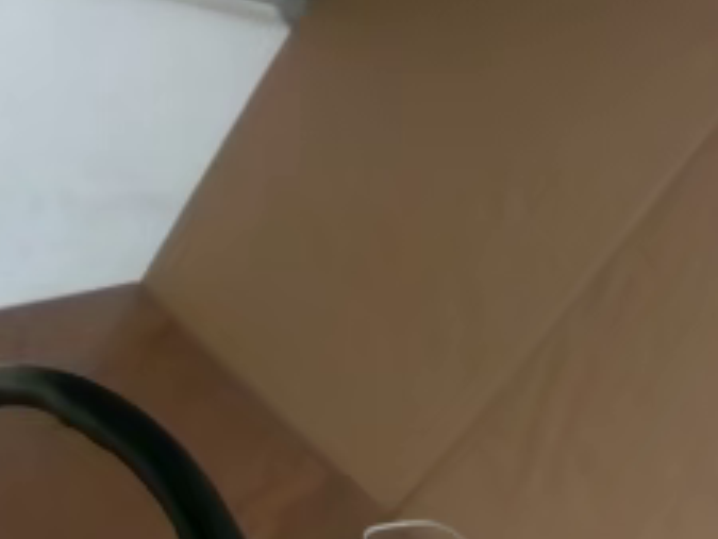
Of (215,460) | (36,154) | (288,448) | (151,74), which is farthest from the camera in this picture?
(288,448)

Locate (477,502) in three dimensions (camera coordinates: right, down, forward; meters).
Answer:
(0.126, 0.251, 1.112)

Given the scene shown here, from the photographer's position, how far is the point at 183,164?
114.1 centimetres

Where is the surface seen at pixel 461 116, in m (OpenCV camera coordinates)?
(0.100, -0.152, 1.058)

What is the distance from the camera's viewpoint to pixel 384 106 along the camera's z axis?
109.2 centimetres

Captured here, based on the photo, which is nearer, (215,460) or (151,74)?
(151,74)

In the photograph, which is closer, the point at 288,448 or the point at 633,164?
the point at 633,164

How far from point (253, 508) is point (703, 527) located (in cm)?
44.2

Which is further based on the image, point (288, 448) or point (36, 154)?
point (288, 448)

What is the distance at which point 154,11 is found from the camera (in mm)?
909

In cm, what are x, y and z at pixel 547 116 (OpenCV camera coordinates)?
(18.0, -14.6, 102.3)

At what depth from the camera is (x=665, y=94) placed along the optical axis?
975 mm

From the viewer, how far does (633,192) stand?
1001mm

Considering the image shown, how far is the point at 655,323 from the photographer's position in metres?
1.010

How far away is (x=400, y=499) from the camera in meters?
1.150

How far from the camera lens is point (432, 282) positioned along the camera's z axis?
1.099 metres

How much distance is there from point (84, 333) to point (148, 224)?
152 mm

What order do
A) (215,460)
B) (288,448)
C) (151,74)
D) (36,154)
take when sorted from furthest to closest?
(288,448) → (215,460) → (151,74) → (36,154)

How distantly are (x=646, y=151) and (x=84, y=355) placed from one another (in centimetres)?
58.6

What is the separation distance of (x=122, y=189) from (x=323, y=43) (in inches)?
10.29

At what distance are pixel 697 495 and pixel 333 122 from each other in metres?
0.530

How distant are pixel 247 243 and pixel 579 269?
37.7cm

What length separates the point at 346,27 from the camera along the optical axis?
1096mm
